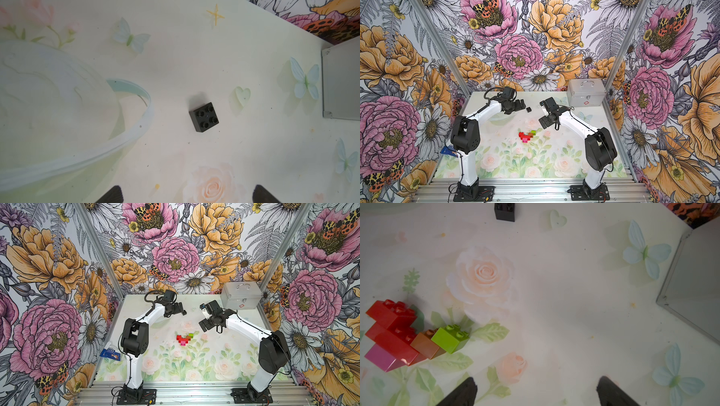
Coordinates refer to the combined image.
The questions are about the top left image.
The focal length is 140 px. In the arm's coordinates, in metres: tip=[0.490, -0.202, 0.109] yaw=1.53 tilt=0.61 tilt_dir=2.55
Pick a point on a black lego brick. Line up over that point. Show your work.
Black lego brick: pixel (203, 117)
Spot straight below the gripper: (164, 158)
Offset right in the image: about 0.053 m
Offset up in the image: about 0.054 m
Image right, in the arm's axes = (cos(yaw), sin(yaw)) = (cos(1.53), sin(1.53)) = (0.041, 0.999)
Image up, in the arm's axes = (-sin(yaw), cos(yaw)) = (-0.999, 0.041)
Move = offset right * image right + offset up * image up = 0.053 * (0.041, 0.999) + 0.054 * (-0.999, 0.041) = (-0.052, 0.055) m
New position = tip + move = (0.490, -0.202) + (-0.052, 0.055) = (0.438, -0.147) m
Length of the move = sqrt((-0.052)^2 + 0.055^2) = 0.076 m
Already lined up (within 0.02 m)? 0.076 >= 0.02, so no
